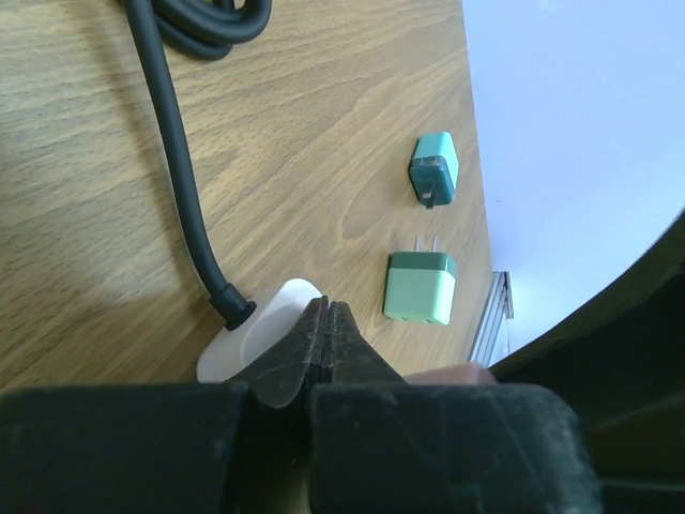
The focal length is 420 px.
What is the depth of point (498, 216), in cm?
61.1
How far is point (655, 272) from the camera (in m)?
0.101
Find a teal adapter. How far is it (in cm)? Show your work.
Location: (434, 168)
Edges: (427, 135), (441, 205)
Span in pixels = √((441 - 427)² + (205 - 135)²) = 71 px
Real span ≈ 5.7 cm
Depth = focal length · real span / span in pixels = 420 · 5.7 / 71 = 33.7 cm
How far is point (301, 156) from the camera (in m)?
0.200
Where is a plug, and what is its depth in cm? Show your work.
Location: (422, 277)
Edges: (416, 321), (424, 252)
Span in pixels = √((424 - 416)² + (321 - 252)²) = 69 px
Real span ≈ 4.6 cm
Depth = focal length · real span / span in pixels = 420 · 4.6 / 69 = 28.0 cm
